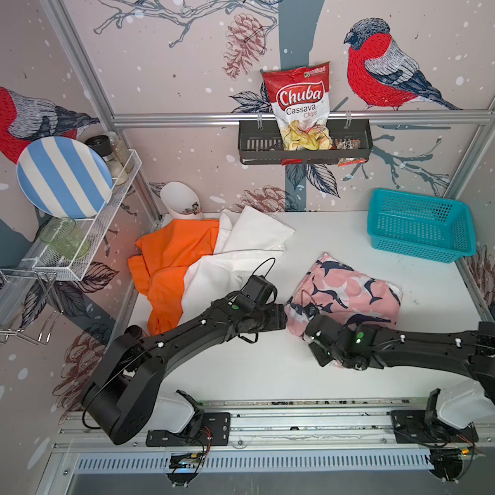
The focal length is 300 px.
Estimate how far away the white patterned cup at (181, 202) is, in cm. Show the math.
Real size ≈ 12.1 cm
Opposite edges: (170, 213), (192, 190)
Size in the image = sqrt((192 - 170)^2 + (213 - 190)^2) = 32 px
Distance from the camera = focal length * real size / size in the image = 300 * 12.1 / 32 = 113.4 cm
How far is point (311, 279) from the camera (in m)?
1.015
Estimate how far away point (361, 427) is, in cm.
76.5
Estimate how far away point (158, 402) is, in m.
0.504
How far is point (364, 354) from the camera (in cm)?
58.3
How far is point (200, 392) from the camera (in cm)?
81.5
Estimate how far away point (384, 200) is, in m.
1.192
